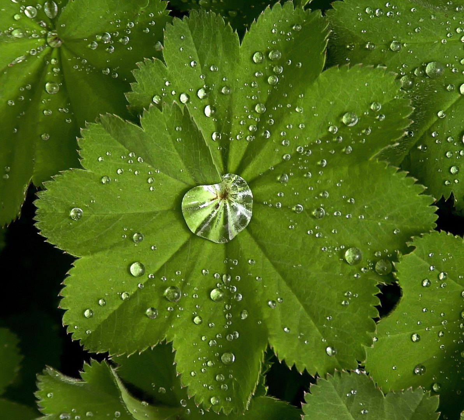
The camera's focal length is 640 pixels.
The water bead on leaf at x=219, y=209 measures 0.5 in across.
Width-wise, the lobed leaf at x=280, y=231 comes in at 2.7 in.
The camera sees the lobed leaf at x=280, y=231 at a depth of 4.8 in.
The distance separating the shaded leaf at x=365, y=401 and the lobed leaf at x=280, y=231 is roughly 1.5 in.
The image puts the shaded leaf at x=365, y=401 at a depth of 4.9 in.
